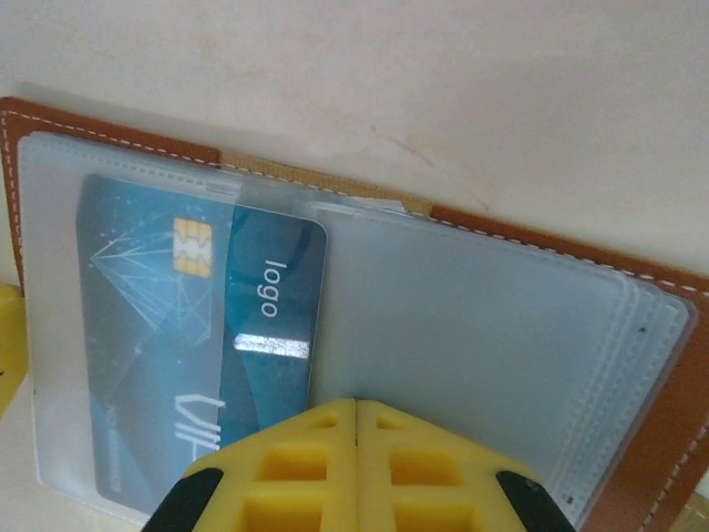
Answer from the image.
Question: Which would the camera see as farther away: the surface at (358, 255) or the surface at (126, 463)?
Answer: the surface at (126, 463)

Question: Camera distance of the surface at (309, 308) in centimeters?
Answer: 8.9 centimeters

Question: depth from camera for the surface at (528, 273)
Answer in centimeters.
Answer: 7.9 centimeters

